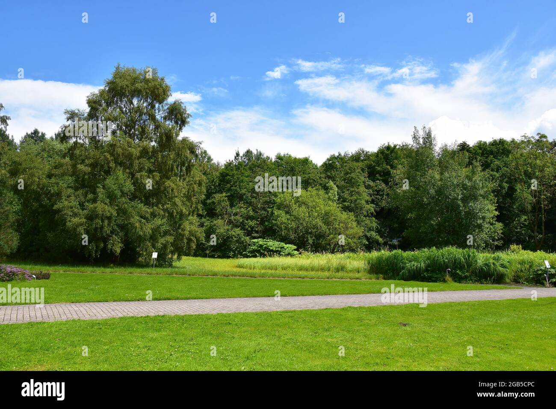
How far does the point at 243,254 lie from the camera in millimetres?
49312

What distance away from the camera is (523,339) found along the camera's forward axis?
323 inches

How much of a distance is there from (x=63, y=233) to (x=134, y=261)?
6201mm

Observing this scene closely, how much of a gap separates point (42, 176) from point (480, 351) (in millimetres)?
32196

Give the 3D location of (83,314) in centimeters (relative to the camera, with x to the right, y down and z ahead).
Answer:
(-494, 279, 1012)

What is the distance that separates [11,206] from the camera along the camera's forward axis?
105 feet

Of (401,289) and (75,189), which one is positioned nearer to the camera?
(401,289)

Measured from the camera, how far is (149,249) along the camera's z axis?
28953 mm

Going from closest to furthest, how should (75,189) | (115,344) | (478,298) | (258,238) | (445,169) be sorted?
(115,344) → (478,298) → (75,189) → (445,169) → (258,238)

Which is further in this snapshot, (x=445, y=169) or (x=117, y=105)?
(x=445, y=169)

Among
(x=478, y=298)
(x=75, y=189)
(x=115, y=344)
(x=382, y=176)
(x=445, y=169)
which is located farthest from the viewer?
(x=382, y=176)

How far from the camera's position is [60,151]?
148 ft

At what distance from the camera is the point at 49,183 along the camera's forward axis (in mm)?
30250

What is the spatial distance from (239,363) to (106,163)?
27.1 metres

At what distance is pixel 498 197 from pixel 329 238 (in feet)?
71.4

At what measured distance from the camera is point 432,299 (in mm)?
14258

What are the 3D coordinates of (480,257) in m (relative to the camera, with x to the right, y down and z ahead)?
(11.09, 2.91, 21.91)

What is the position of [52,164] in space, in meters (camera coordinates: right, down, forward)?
(-18.31, -3.23, 32.41)

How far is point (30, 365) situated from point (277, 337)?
4.21 m

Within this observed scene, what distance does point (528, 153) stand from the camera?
147 ft

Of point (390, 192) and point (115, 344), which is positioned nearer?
point (115, 344)

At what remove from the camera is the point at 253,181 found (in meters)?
57.2

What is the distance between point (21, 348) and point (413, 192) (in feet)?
133
